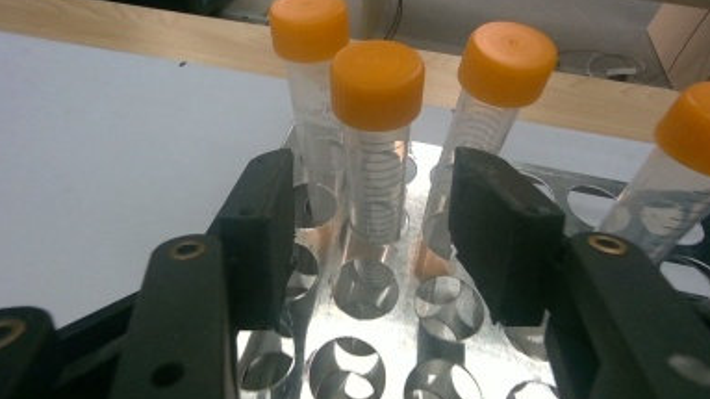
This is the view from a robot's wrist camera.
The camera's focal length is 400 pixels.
Q1. choose one, left or right: which side of the orange-capped tube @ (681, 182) is the orange cap @ (510, 56) on in the picture?
(A) right
(B) left
A1. (B)

Q2. In this photo, which way must the orange-capped tube travel vertically to reach the orange cap @ (510, 56): up or down?
(A) down
(B) up
A2. (B)

Q3. Is the orange cap @ (510, 56) narrower than a width of 0.036 m?
(A) No
(B) Yes
A3. (B)

